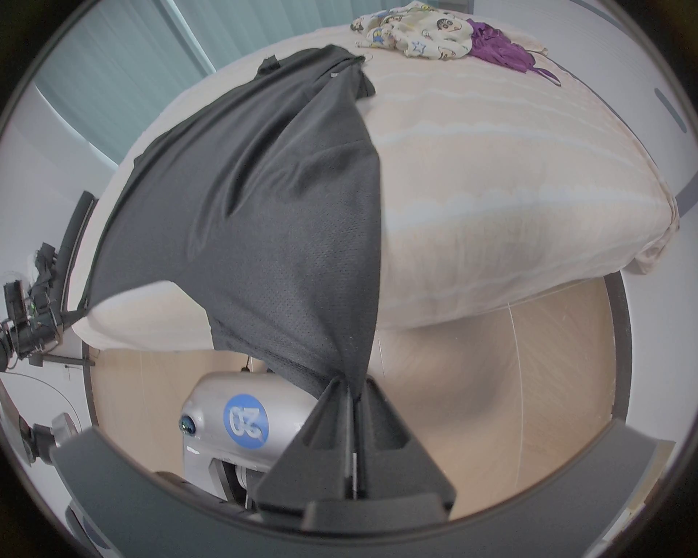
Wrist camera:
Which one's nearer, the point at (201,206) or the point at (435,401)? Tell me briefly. The point at (201,206) is the nearer one.
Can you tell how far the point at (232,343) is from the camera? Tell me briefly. The camera is 0.125 meters from the point at (232,343).
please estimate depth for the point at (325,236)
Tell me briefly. That's 0.109 meters.
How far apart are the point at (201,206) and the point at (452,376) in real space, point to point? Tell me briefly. Looks like 0.606 meters.
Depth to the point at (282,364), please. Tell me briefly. About 0.112 meters from the camera.
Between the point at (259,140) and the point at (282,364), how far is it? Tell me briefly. About 0.182 meters apart.
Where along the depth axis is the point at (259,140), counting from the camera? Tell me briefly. Its depth is about 0.132 meters.
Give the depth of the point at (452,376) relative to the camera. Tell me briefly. 0.438 meters or so.
